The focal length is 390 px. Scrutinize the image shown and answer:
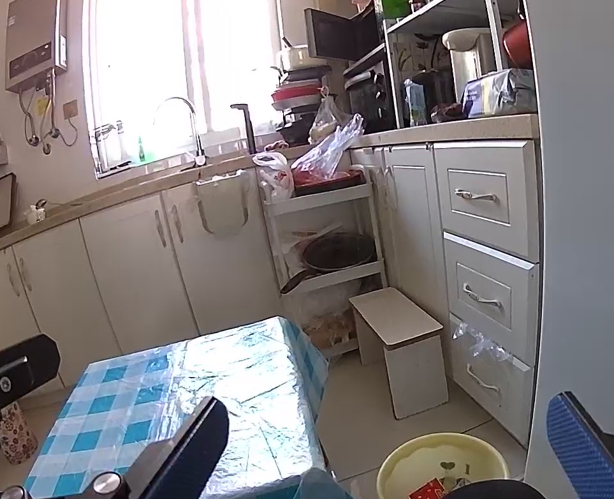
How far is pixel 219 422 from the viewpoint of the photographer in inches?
4.04

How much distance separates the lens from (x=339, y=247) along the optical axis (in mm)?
1431

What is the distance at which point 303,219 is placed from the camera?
4.926ft

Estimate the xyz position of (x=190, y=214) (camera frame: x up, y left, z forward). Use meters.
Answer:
(0.136, 0.444, 1.439)

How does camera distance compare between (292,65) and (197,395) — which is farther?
(292,65)

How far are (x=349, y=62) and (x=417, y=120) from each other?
3.250 ft

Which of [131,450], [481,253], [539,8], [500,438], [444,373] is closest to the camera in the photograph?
[539,8]

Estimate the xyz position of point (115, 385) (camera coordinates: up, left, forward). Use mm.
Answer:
(-256, 403, 699)

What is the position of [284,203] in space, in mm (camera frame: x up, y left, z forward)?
(146, 74, 1255)

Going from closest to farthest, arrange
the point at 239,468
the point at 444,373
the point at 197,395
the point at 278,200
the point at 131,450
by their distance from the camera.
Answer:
1. the point at 239,468
2. the point at 131,450
3. the point at 197,395
4. the point at 444,373
5. the point at 278,200

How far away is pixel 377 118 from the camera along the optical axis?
1.55 metres

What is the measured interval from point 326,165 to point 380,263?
1.295 feet

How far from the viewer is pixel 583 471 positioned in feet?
0.22

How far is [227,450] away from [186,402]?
0.552ft

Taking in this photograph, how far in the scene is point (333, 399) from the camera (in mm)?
1199

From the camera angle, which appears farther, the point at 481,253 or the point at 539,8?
the point at 481,253

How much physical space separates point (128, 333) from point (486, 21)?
1795 mm

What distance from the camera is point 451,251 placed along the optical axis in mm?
887

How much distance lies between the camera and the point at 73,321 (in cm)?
142.4

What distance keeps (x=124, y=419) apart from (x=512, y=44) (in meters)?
1.11

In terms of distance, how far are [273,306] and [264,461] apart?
3.775 ft

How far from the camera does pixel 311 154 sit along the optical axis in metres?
1.34

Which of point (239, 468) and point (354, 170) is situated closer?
point (239, 468)
